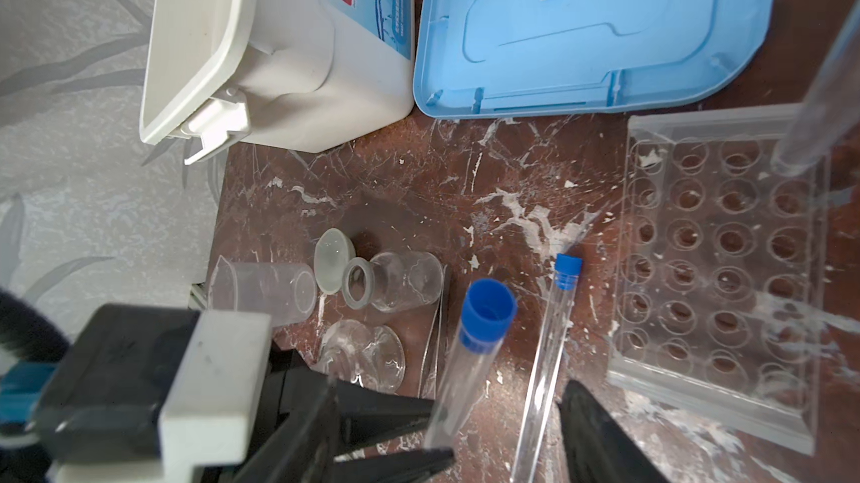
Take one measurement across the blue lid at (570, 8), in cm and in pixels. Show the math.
Physical size ≈ 25.3 cm
Opposite edges: (423, 8), (770, 8)
Size in pixels = 770 - 423 = 347 px
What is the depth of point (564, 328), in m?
0.226
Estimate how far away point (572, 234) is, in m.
0.231
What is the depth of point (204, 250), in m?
0.701
